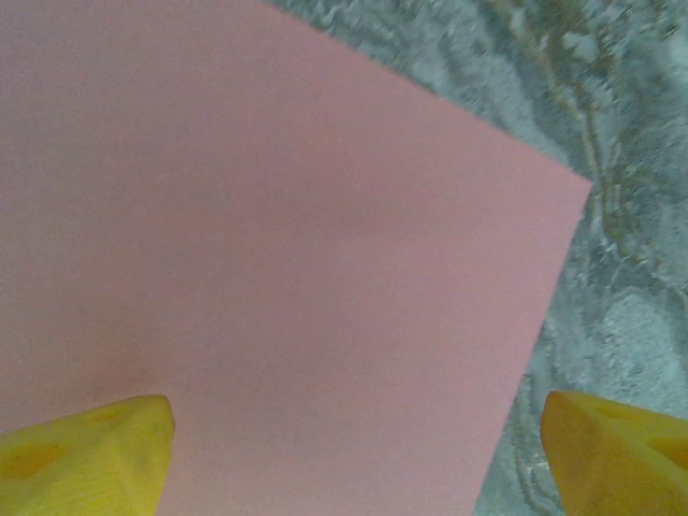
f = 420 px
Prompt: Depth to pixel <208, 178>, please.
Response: approximately 100 millimeters

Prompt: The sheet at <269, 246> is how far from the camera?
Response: approximately 109 millimeters

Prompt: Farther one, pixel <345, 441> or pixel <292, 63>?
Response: pixel <345, 441>

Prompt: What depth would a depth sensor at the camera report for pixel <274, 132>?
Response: approximately 104 millimeters

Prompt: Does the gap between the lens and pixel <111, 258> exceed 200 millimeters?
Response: no

